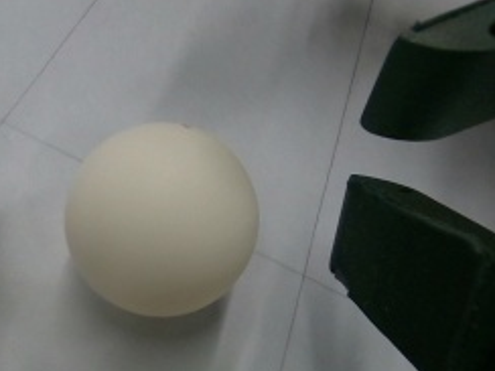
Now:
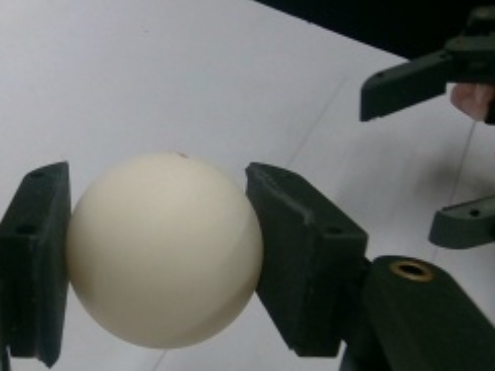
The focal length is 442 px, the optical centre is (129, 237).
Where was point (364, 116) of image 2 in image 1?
moved
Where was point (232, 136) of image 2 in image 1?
out of view
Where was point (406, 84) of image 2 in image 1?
moved
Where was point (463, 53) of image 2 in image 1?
moved
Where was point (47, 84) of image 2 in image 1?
out of view
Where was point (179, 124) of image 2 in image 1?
out of view
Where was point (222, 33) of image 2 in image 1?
out of view
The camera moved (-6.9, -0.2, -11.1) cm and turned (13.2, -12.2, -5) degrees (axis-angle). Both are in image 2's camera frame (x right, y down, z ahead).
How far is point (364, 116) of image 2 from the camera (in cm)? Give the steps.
Match in image 1: it moved, so can't triangulate
Depth by eye ≈ 23.3 cm
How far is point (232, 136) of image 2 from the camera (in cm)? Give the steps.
Match in image 1: out of view, so can't triangulate
Depth by eye ≈ 28.5 cm
